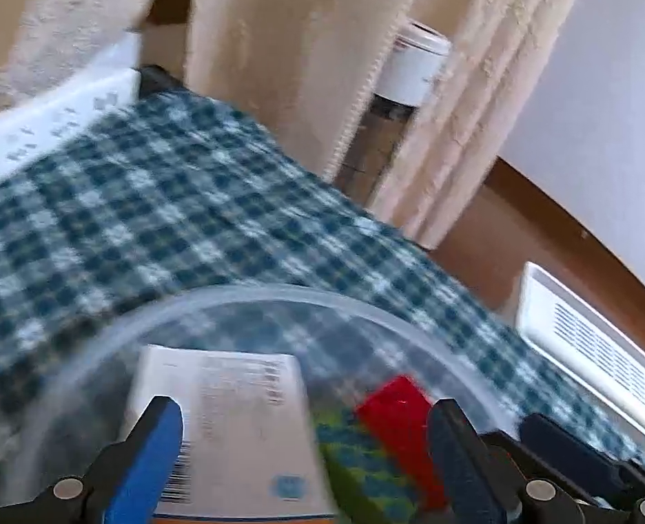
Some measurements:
Q: Ranking the spot at column 301, row 178 and the spot at column 2, row 343 by distance from the camera, which comes out farther?
(a) the spot at column 301, row 178
(b) the spot at column 2, row 343
A: (a)
Q: What's the front-to-back distance from the spot at column 161, row 43 to the spot at column 592, row 284, relative to the camera?
(a) 269.0 cm
(b) 169.2 cm
A: (b)
Q: Which has the larger depth value, the spot at column 355, row 69 or the spot at column 595, row 476?
(a) the spot at column 355, row 69
(b) the spot at column 595, row 476
A: (a)
Q: Checking: how far is the spot at column 592, row 284 from the spot at column 595, row 476?
(a) 380.5 cm
(b) 242.1 cm
A: (b)
